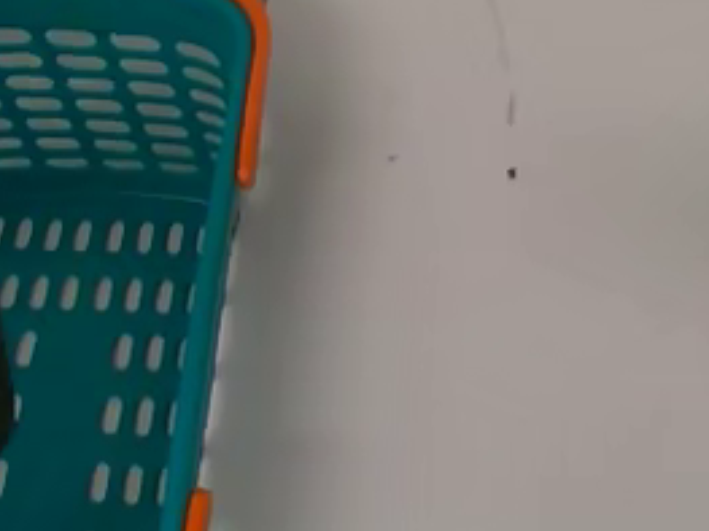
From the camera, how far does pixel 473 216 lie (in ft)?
1.60

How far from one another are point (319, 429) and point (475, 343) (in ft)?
0.25

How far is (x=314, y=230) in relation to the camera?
492 mm

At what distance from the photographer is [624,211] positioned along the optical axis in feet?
1.59

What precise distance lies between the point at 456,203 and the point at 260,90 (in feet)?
0.35

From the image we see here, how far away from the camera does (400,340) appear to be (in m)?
0.47

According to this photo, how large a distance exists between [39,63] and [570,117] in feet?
0.92

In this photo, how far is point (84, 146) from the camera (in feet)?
2.08

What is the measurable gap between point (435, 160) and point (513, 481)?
15.5 centimetres

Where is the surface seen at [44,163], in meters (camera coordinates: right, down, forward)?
(-0.184, -0.062, 0.649)

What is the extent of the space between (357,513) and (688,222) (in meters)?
0.20

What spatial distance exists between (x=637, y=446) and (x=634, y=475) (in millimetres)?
13

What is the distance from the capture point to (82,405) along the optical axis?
0.61 m

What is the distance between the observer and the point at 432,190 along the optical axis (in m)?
0.50

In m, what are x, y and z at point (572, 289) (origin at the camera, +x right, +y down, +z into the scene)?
(0.099, 0.011, 0.470)

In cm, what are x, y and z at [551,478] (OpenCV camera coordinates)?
(8.2, 8.8, 43.8)

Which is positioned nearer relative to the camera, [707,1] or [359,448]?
[359,448]

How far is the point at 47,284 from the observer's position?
0.64 m

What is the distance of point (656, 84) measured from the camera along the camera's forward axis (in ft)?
1.67
